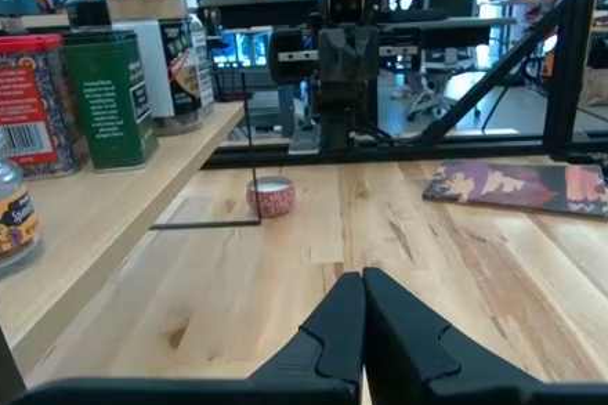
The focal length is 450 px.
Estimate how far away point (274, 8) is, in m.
1.104
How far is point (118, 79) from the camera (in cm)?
26.0
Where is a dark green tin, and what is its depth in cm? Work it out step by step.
Pixel: (102, 53)
Edge pixels: (97, 30), (125, 168)
Size in pixels = √((125 - 97)² + (168 - 30)²) = 141 px
Physical size ≈ 8.1 cm
Distance = focal length × physical size / size in pixels = 450 × 8.1 / 141 = 25.9 cm
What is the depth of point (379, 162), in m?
0.747
